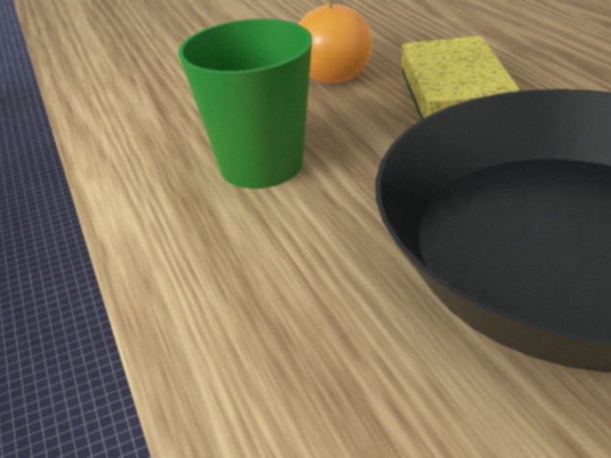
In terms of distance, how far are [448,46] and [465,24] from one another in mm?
127

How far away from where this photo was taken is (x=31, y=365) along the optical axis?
3.841 ft

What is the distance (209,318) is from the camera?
1.219ft

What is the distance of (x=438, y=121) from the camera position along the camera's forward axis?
446 millimetres

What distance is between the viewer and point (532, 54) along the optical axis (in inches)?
24.03

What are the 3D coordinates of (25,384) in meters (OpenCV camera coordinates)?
(-0.495, 0.274, 1.139)

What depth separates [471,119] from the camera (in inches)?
17.98

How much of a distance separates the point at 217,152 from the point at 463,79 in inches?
8.14

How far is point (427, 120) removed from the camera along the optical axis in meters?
0.441

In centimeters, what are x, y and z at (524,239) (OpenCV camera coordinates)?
(13.4, 0.6, 40.0)

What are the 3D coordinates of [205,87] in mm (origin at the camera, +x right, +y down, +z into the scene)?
(-64, -91, 416)

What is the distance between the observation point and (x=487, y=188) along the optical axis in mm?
444

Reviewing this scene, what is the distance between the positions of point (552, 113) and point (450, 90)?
0.081m

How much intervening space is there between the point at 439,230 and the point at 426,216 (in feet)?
0.055

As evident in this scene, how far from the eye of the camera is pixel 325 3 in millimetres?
759

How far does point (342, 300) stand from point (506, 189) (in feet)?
0.486

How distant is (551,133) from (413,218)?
0.132m

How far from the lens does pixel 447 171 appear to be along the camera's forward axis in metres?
0.450
